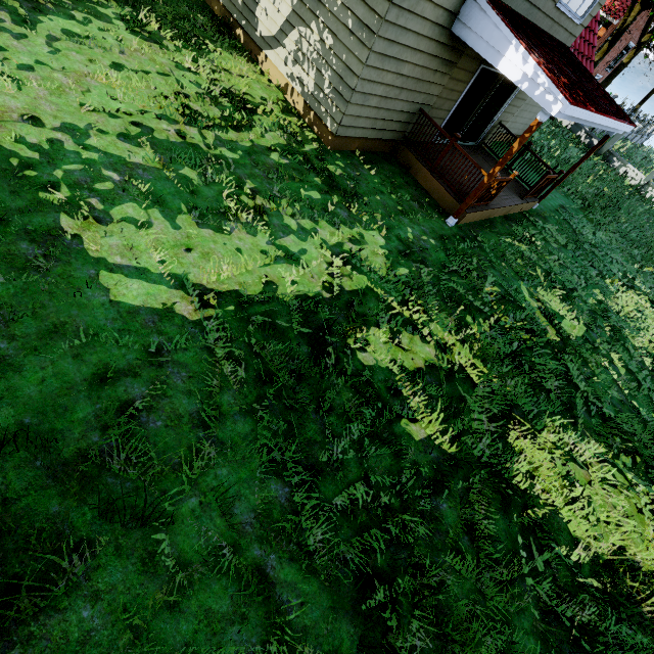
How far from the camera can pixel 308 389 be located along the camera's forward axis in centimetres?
432

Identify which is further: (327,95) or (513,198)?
(513,198)

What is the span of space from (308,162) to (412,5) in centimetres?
337

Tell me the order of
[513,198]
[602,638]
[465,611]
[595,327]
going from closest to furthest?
1. [465,611]
2. [602,638]
3. [595,327]
4. [513,198]

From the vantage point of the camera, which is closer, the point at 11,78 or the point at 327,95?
the point at 11,78

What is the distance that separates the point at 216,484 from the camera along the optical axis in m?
3.33

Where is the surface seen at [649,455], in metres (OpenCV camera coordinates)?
(6.35, 2.52, 6.44)

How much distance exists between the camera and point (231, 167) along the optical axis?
20.4 feet

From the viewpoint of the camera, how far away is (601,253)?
12.0 meters

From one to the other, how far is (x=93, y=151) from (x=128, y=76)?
268cm

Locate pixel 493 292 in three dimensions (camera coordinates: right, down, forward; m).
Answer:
(3.84, -0.79, 7.55)

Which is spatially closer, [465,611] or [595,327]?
[465,611]

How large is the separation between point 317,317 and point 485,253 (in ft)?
18.8

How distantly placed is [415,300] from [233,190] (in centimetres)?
392

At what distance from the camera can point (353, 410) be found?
4.36m

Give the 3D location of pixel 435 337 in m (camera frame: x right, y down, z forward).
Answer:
(1.95, 0.19, 5.87)

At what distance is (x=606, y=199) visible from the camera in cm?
1622

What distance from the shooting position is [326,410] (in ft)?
14.0

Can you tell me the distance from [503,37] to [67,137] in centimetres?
812

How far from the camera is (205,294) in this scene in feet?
14.7

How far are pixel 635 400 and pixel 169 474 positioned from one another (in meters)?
9.61

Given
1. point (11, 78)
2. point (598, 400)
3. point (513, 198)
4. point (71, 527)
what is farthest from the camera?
point (513, 198)

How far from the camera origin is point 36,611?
2.44 m
